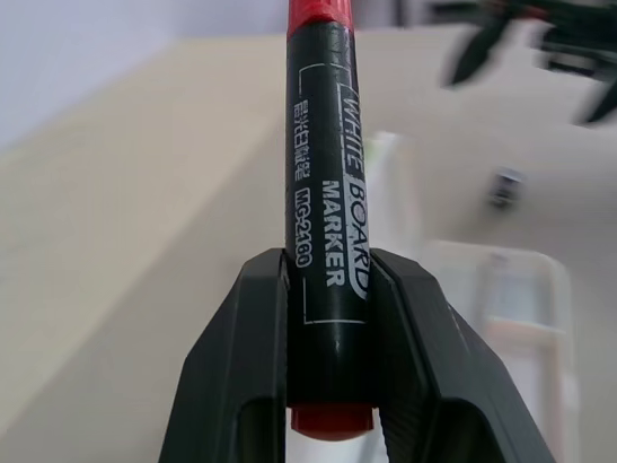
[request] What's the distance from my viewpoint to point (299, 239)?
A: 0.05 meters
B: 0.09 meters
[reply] B
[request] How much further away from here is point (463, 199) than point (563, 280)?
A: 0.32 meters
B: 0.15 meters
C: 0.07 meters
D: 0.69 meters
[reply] C
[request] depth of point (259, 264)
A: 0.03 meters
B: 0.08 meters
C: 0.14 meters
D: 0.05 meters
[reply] B
